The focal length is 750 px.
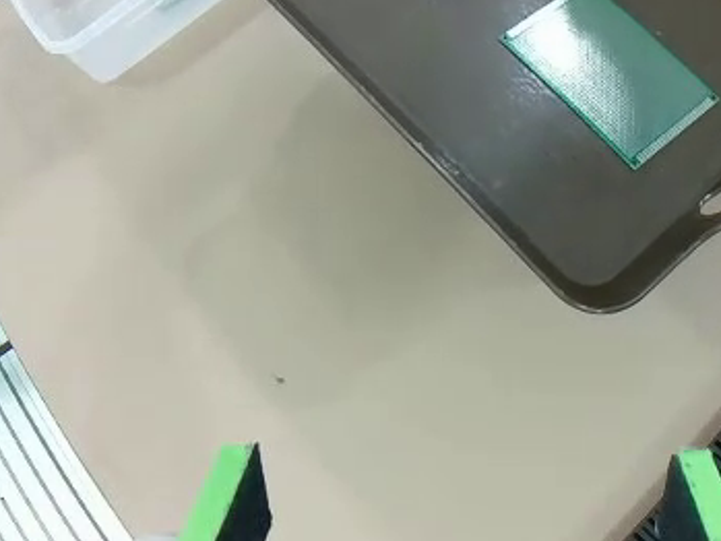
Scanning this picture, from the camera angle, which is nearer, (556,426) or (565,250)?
(565,250)

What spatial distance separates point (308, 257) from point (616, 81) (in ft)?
1.006

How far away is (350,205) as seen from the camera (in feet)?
2.124

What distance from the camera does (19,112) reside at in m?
0.750

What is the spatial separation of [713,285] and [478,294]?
0.201m

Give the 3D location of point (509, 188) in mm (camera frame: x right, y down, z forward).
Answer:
(87, -48, 426)

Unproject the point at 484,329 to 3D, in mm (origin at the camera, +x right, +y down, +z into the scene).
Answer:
(100, 48, 592)

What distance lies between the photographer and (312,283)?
630 mm

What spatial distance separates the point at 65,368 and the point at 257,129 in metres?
0.287

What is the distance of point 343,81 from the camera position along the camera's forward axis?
0.689 m

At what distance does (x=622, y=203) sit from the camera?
41.2cm

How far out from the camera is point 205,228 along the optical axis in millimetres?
665

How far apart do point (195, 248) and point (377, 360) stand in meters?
0.197

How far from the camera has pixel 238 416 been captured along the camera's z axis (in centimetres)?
60.5

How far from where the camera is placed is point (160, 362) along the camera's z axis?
0.632m

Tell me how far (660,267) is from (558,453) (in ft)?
0.739

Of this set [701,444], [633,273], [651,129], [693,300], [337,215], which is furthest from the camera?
[337,215]

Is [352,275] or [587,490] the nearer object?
[587,490]

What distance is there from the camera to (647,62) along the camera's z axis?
44.0 cm

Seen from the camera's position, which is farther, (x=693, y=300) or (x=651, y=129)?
(x=693, y=300)

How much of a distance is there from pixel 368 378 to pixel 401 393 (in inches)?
1.17

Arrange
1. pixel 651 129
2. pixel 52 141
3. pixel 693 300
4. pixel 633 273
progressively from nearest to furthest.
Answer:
pixel 633 273, pixel 651 129, pixel 693 300, pixel 52 141

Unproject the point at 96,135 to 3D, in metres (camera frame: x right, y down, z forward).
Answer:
(-0.273, -0.136, 0.720)
